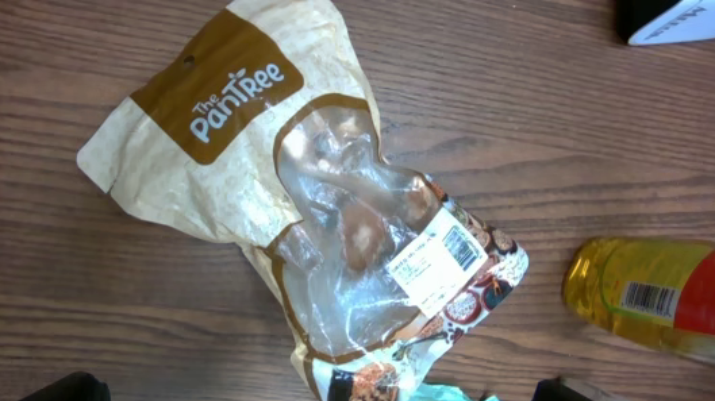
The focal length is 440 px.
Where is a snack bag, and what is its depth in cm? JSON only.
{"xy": [234, 155], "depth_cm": 20.0}
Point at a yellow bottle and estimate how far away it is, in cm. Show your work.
Location: (657, 289)
Edge pixels: (649, 346), (675, 242)
Size in the image = sqrt((675 - 649)^2 + (346 - 242)^2) = 107 px
Actual size ≈ 5.9 cm
Depth = focal length * actual size / size in the image = 440 * 5.9 / 107 = 24.3 cm
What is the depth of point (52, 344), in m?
0.24
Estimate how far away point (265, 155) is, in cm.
20.8
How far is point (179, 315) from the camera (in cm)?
25.0
